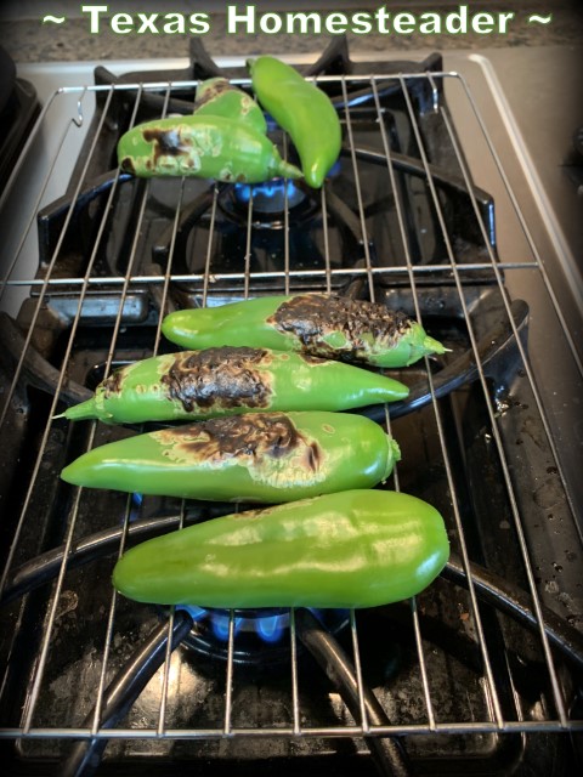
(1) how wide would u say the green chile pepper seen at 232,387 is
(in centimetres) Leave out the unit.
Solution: 3
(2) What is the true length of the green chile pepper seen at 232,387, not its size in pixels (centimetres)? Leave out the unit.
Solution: 16
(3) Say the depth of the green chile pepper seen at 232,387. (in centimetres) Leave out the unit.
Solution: 40
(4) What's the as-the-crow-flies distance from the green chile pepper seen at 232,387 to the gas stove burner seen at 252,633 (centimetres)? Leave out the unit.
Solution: 11
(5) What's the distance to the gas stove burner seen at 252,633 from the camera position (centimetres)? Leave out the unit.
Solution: 38
